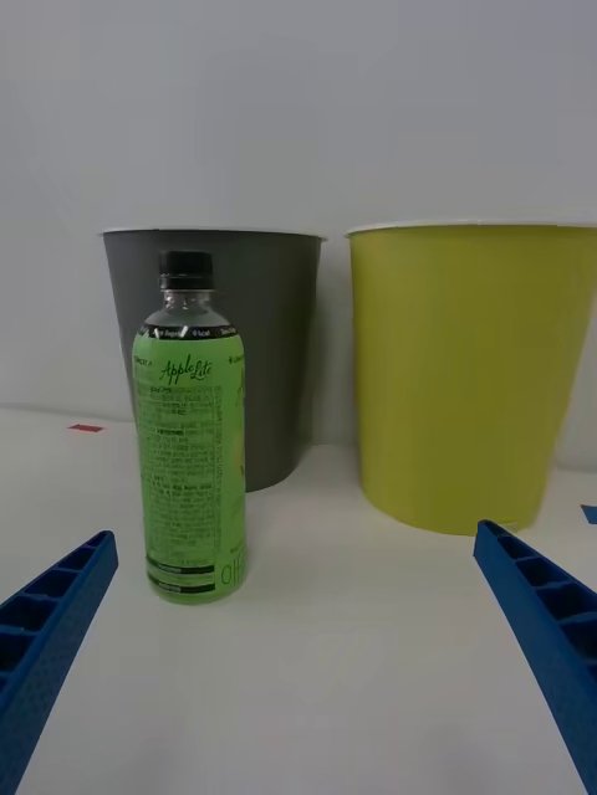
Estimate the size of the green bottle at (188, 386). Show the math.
True span ≈ 20.3 cm
Opposite edges: (187, 251), (190, 602)
Span in the image = √((190 - 187)² + (602 - 251)²) = 351 px
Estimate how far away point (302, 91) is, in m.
0.466
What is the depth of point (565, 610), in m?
0.116
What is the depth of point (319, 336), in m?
0.543
